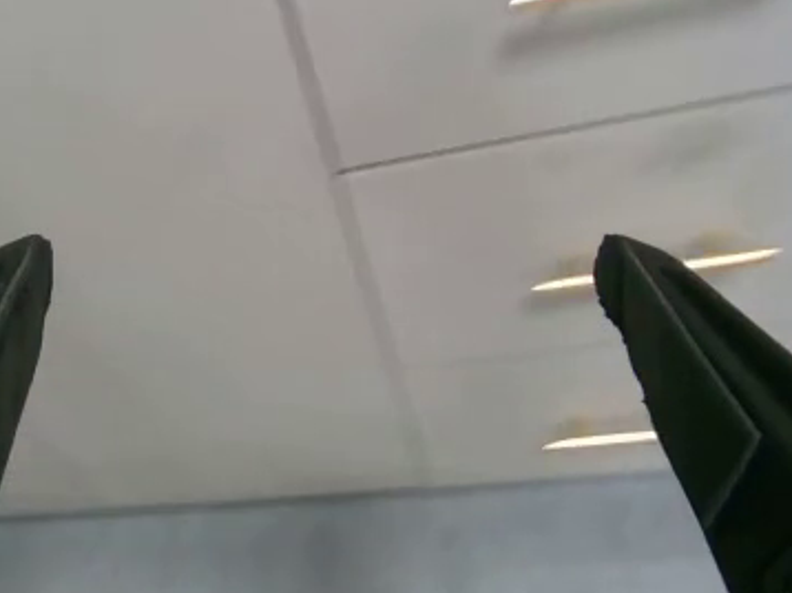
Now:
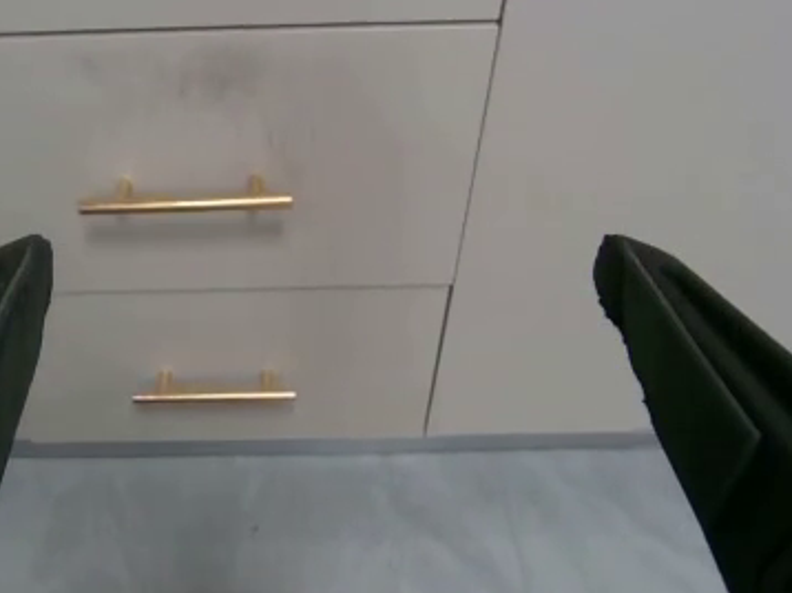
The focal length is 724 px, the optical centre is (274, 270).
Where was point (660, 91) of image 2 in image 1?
out of view
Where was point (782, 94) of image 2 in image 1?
out of view
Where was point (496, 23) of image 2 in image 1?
out of view
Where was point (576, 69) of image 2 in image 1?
out of view
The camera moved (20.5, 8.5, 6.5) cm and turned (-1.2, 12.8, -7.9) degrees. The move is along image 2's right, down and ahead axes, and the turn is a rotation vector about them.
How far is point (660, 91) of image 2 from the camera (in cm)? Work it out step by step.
Same point in image 1: out of view, so can't triangulate
Depth by eye: about 45.6 cm
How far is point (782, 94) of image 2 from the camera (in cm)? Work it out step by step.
Same point in image 1: out of view, so can't triangulate
Depth by eye: about 45.7 cm
